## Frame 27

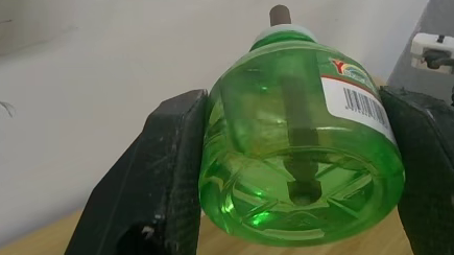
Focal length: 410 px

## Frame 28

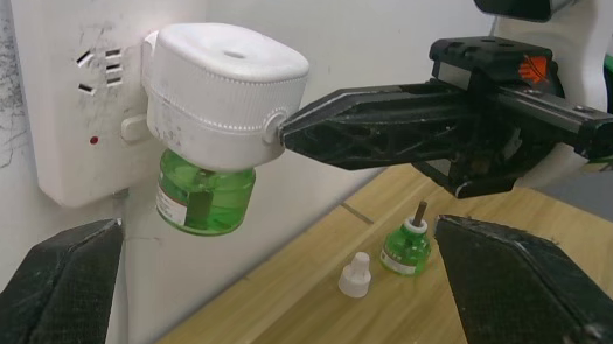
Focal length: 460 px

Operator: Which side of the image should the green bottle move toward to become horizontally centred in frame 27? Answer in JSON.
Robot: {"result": "left"}
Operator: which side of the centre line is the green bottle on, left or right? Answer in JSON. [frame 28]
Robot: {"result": "left"}
